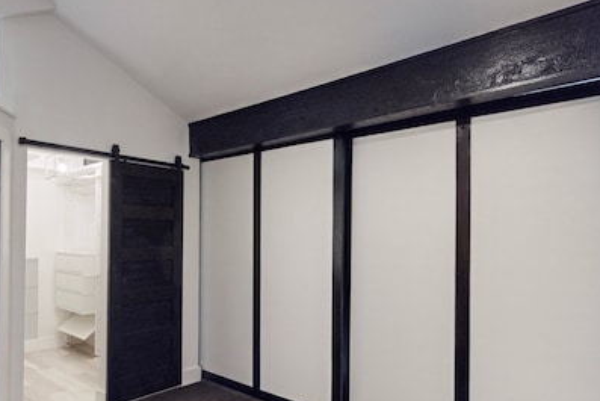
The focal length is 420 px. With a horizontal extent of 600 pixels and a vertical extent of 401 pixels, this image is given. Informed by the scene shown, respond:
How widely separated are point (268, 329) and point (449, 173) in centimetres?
193

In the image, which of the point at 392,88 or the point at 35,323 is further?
the point at 35,323

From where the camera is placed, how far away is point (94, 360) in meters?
4.50

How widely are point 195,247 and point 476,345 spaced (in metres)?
2.56

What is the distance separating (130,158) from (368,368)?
257 cm

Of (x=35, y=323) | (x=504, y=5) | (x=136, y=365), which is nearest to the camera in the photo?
(x=504, y=5)

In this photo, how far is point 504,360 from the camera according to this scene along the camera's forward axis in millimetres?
2639

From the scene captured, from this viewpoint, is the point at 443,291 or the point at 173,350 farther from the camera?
the point at 173,350

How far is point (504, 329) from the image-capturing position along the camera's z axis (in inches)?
105

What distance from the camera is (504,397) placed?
2620mm

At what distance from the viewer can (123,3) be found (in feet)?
9.37

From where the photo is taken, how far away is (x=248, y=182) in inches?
152

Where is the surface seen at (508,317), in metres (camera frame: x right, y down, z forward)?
(1.22, 0.71, 2.65)

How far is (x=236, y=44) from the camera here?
3.00 m

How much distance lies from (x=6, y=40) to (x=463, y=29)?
297cm

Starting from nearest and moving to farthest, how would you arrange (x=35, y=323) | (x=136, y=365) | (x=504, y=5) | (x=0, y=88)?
(x=504, y=5) → (x=0, y=88) → (x=136, y=365) → (x=35, y=323)

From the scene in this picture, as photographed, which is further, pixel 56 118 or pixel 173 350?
pixel 173 350

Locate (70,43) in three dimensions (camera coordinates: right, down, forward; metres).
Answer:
(-1.80, -1.22, 3.19)

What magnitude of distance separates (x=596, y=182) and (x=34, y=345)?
18.5ft

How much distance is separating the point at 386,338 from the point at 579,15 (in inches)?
84.1

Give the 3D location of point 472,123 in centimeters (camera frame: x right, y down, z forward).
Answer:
(106, -47, 286)

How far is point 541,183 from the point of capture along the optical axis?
2624 mm

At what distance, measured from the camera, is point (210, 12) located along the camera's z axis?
277cm
